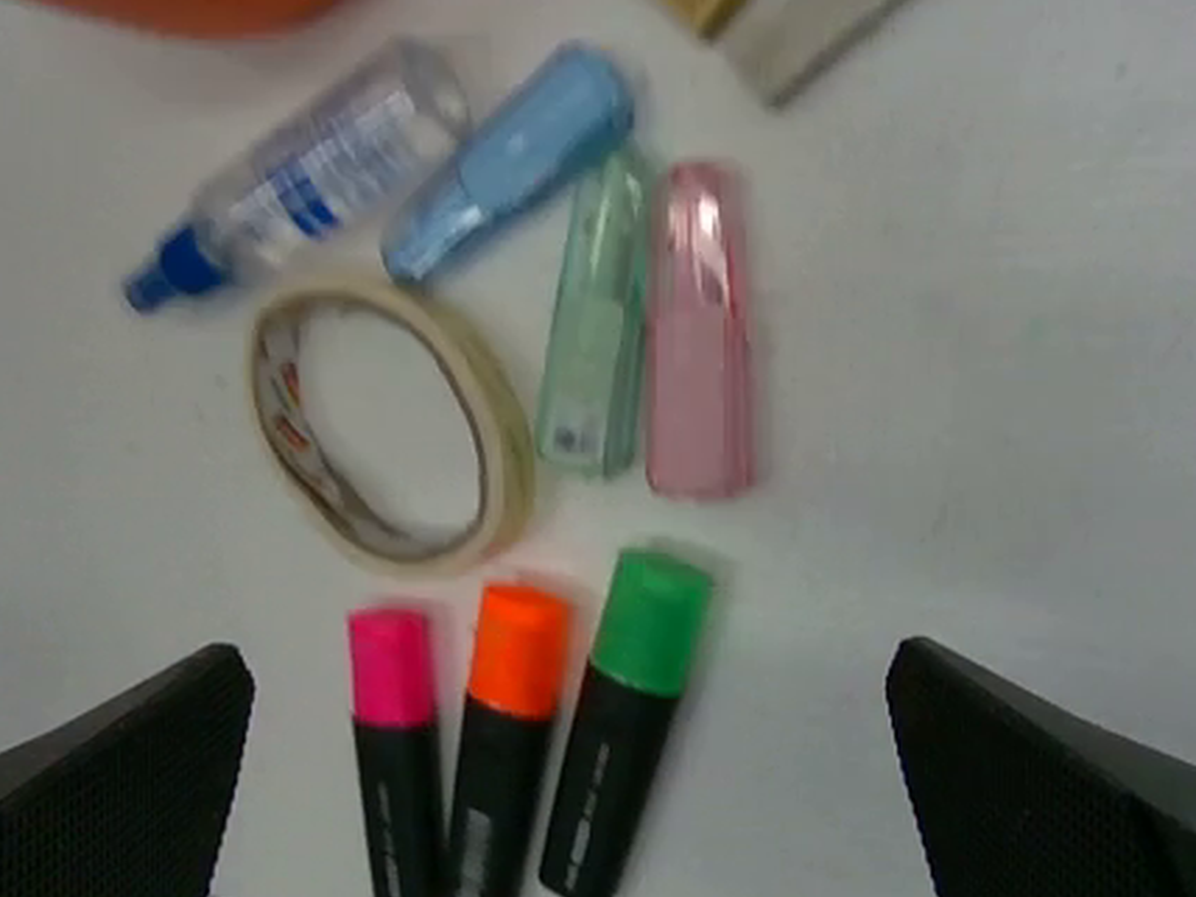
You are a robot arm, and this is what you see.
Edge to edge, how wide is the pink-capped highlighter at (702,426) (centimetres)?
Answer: 2.5 cm
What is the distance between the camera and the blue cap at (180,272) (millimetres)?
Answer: 331 mm
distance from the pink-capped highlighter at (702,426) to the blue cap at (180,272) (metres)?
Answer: 0.169 m
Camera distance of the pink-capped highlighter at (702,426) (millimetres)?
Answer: 275 mm
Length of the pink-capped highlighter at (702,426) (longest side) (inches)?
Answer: 3.3 in
